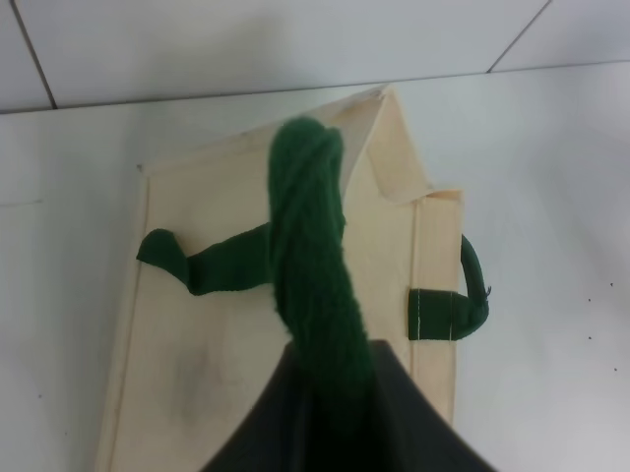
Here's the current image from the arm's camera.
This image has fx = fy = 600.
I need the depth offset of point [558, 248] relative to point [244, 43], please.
10.7 centimetres.
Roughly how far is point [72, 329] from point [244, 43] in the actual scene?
25.1 centimetres.
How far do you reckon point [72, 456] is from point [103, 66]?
28.3 centimetres.
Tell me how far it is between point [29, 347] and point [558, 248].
46.1 centimetres.
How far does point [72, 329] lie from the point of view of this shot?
44.3 centimetres.
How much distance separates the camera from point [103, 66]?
45.1 centimetres.
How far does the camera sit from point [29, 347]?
43.3 centimetres.
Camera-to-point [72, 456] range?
42.2 centimetres.
